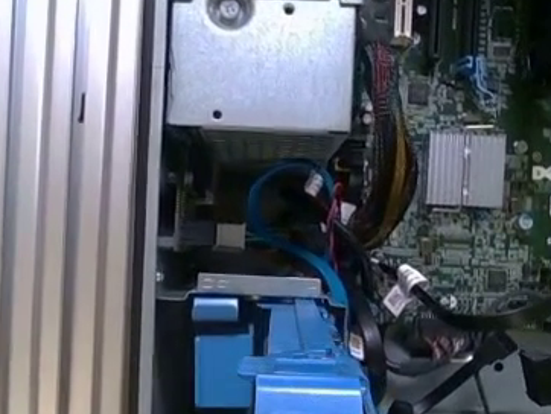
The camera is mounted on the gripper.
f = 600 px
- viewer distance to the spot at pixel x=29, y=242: 37 centimeters
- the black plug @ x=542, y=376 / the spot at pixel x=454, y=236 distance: 19 centimeters
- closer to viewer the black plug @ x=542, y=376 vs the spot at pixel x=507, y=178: the black plug @ x=542, y=376
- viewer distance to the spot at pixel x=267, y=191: 29 centimeters
